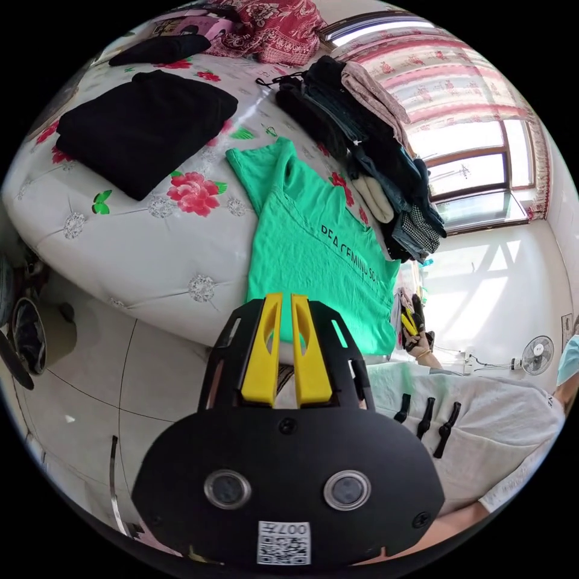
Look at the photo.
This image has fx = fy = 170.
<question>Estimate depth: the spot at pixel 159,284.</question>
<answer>about 0.171 m</answer>
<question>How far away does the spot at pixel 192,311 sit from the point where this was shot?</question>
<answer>about 0.200 m</answer>
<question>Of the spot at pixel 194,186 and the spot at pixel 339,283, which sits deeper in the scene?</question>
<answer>the spot at pixel 339,283</answer>
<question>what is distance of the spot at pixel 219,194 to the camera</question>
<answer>about 0.236 m</answer>
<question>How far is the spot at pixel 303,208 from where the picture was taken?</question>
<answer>about 0.350 m</answer>
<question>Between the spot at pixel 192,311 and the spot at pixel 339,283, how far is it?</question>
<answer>about 0.345 m</answer>
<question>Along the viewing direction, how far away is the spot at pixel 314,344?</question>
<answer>about 0.083 m</answer>
